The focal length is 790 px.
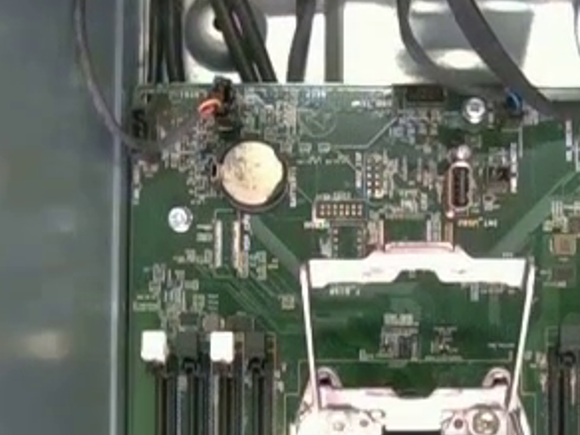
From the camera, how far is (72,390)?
0.222 meters

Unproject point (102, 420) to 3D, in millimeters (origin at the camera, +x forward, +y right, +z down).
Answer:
(242, -56, 62)

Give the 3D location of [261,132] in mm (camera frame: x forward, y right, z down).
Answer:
(262, -9, -27)

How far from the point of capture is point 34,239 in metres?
0.202

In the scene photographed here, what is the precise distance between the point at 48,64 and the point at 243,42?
0.082 meters

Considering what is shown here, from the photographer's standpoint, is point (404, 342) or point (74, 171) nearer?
point (74, 171)

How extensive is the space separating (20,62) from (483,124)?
13.8 centimetres

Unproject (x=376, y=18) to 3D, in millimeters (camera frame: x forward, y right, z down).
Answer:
(276, 30, -68)

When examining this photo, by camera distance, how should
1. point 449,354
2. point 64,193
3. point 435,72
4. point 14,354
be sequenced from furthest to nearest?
point 435,72, point 449,354, point 64,193, point 14,354

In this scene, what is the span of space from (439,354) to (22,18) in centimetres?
15.1

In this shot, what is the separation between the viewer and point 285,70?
0.915 ft

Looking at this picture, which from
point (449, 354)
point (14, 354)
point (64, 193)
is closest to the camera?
point (14, 354)

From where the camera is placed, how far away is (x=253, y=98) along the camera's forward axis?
0.264m

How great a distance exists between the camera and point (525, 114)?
253 mm

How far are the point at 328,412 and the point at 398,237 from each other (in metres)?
0.060

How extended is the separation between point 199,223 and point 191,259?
1.2 cm

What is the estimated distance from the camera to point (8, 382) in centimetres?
18.6

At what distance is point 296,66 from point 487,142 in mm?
70

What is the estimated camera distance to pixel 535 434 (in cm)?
24.0

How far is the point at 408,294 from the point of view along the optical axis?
251 mm

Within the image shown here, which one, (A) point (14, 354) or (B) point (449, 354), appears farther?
(B) point (449, 354)

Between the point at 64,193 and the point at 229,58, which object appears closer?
the point at 64,193

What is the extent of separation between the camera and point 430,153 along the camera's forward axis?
0.255m
